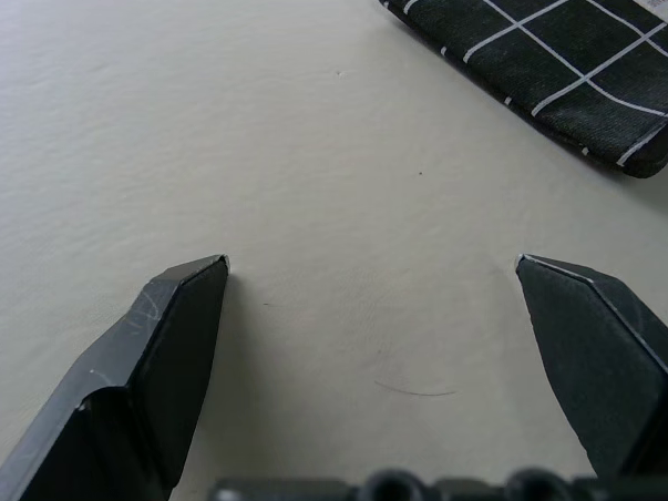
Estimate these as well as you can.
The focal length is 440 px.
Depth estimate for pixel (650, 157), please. About 135 millimeters.
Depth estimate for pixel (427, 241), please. About 121 millimeters.
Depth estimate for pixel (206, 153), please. About 126 millimeters.
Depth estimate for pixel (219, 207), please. About 118 millimeters.
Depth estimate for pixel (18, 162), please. About 117 millimeters.
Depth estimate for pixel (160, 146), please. About 126 millimeters.
